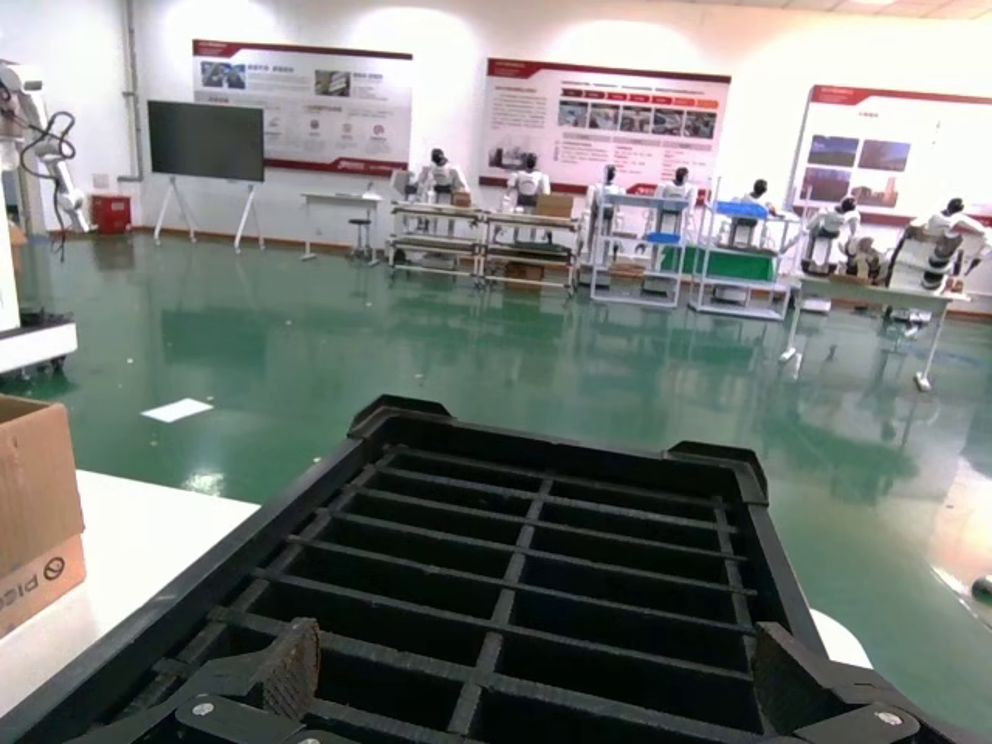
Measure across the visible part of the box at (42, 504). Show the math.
Actual size: about 17.0 cm
Edges: (42, 402), (42, 609)
Apparent size = 609 - 402 = 207 px
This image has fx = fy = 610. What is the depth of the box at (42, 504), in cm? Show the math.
Depth = focal length * actual size / apparent size = 610 * 17.0 / 207 = 50.1 cm
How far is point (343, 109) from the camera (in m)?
6.204
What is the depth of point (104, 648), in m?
0.263
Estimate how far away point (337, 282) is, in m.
5.621
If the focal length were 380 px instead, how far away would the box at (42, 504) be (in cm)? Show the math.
Depth = focal length * actual size / apparent size = 380 * 17.0 / 207 = 31.2 cm
